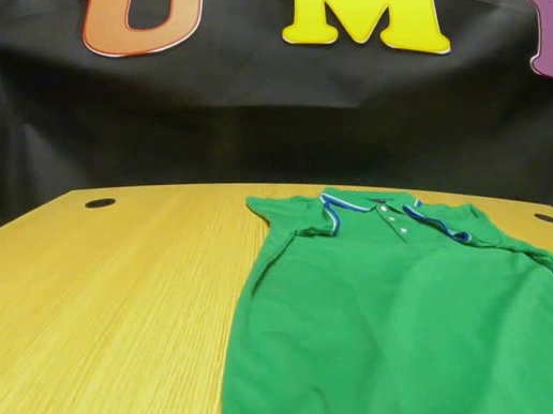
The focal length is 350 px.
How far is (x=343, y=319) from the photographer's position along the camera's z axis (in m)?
0.235

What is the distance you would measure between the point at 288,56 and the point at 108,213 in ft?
1.563

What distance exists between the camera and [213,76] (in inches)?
25.29

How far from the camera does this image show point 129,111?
2.144ft

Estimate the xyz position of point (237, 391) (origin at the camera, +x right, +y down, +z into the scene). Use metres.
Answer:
(-0.020, 0.114, 0.163)

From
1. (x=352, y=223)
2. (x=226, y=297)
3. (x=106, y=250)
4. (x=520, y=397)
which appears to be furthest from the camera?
(x=352, y=223)

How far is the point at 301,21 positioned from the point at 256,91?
0.202 meters

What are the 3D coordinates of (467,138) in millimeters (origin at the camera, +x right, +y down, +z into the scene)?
(407, -187, 648)

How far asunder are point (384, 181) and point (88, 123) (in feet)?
2.097

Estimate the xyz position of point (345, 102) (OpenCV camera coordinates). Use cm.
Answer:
(13.8, -24.0, 64.7)

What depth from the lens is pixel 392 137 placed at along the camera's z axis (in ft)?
2.177

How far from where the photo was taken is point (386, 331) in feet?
0.725

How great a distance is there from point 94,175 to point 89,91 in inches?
8.69

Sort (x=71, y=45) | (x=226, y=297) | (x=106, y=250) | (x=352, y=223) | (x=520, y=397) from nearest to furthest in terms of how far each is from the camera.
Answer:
(x=520, y=397)
(x=226, y=297)
(x=106, y=250)
(x=352, y=223)
(x=71, y=45)

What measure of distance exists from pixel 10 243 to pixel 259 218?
0.341 m

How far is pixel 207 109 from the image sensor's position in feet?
2.160

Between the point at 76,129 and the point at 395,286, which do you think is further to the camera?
the point at 76,129

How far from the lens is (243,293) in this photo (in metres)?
0.258

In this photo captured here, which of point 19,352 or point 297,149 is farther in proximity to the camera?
point 297,149

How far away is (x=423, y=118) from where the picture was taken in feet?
2.118

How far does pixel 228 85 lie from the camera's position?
2.122ft

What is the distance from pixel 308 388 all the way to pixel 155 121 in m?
0.646

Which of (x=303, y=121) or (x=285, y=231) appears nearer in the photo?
(x=285, y=231)
